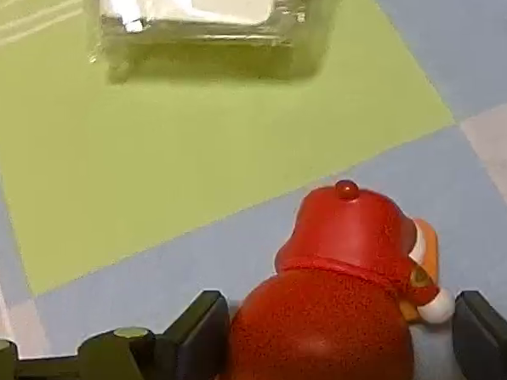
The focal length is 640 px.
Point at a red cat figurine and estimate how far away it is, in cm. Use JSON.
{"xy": [319, 343], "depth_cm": 12.9}
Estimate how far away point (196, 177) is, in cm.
19.7
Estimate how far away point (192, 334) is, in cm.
11.9
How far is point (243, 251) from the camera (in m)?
0.19
